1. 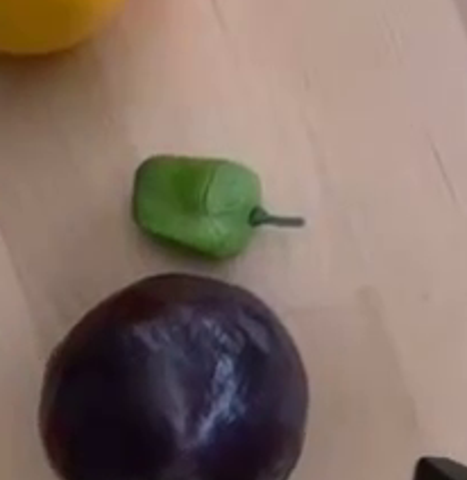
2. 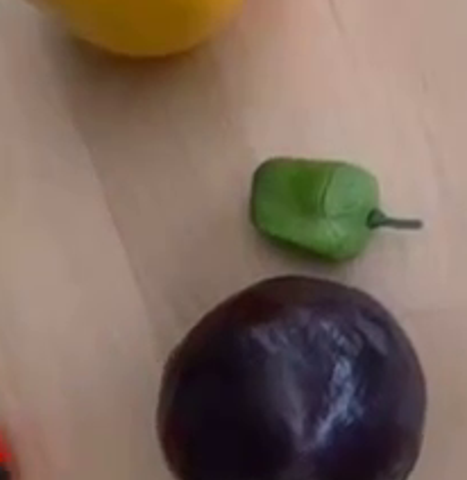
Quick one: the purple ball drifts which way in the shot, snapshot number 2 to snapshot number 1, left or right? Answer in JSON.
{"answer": "left"}
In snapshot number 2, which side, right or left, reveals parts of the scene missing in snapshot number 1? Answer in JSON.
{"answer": "left"}
